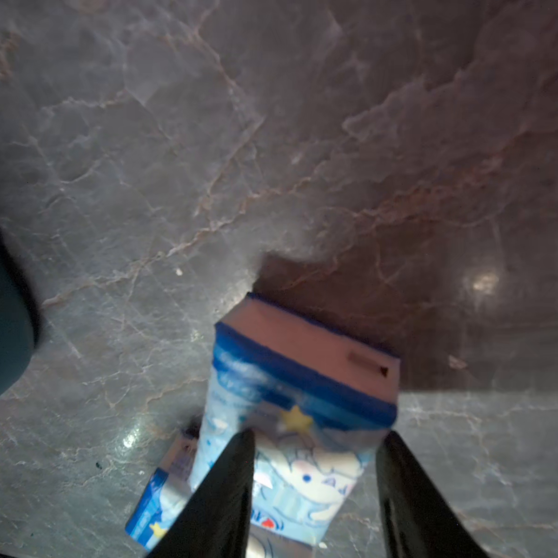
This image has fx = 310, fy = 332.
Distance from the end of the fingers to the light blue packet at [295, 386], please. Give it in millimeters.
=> The gap is 27 millimeters.
